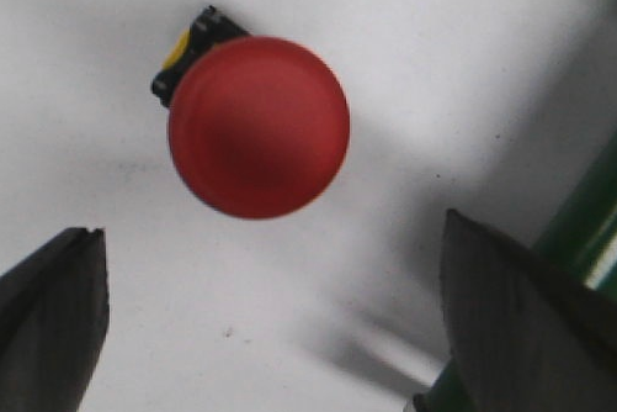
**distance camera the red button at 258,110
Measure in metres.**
I'd say 0.123 m.

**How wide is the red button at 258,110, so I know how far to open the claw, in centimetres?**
It's about 3.8 cm across.

